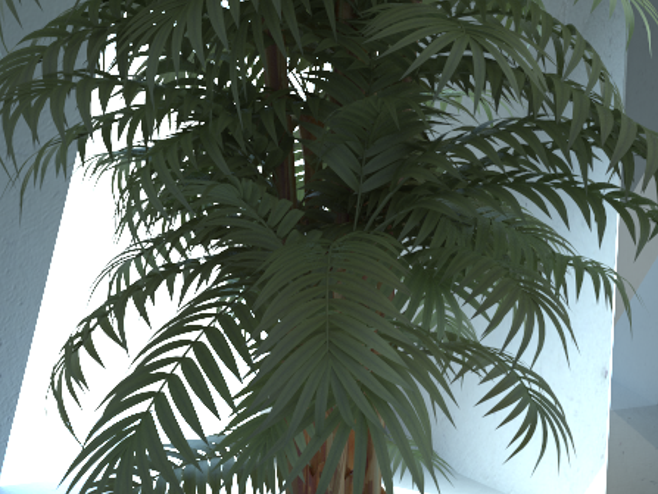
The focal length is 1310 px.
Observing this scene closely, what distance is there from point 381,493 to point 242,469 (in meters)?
0.19

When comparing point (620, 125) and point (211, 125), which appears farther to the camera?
point (211, 125)

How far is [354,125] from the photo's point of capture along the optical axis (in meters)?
1.43

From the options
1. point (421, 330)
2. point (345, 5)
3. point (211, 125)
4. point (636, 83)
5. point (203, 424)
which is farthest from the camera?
point (203, 424)

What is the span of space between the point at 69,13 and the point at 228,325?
0.38 meters

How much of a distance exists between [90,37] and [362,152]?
1.03 feet

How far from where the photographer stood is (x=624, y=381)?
288cm

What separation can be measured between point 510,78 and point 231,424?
20.1 inches

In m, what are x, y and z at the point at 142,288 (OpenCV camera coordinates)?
(-0.23, 0.05, 1.63)

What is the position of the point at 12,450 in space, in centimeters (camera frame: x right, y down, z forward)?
(-84, 54, 354)

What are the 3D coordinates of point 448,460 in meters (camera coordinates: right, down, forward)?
(0.32, 0.58, 3.53)

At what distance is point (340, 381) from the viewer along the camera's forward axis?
43.8 inches

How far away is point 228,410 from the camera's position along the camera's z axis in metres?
3.71

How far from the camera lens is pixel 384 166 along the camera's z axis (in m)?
1.50

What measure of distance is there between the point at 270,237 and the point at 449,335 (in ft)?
0.96

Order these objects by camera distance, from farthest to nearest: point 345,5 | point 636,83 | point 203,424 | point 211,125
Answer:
1. point 203,424
2. point 636,83
3. point 345,5
4. point 211,125

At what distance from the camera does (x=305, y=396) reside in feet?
3.63

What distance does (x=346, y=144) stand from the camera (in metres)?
1.46

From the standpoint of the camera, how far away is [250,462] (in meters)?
1.38

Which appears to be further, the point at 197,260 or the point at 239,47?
the point at 197,260

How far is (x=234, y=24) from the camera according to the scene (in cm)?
139

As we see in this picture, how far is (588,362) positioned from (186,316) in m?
1.71
